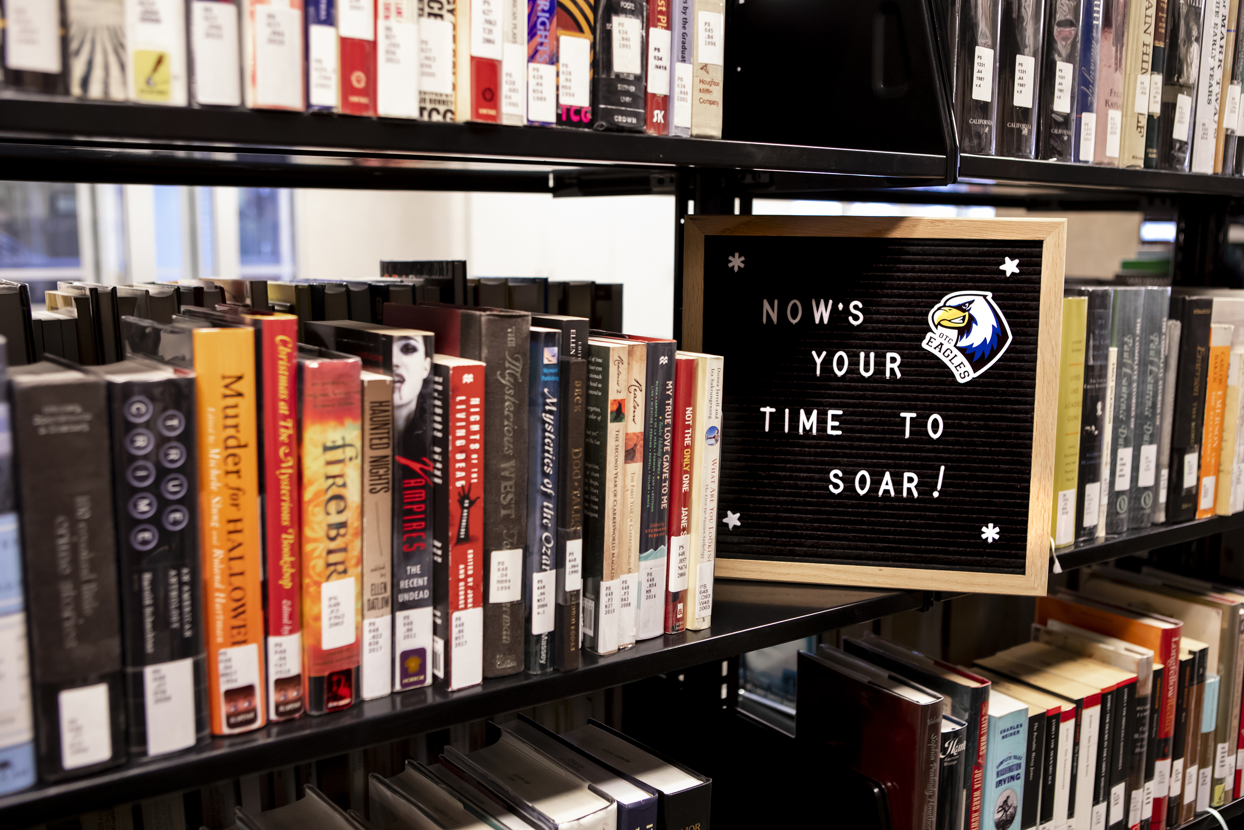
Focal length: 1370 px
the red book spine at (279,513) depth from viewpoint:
0.833 m
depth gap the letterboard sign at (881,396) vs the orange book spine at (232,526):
0.284 m
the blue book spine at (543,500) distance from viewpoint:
0.924 m
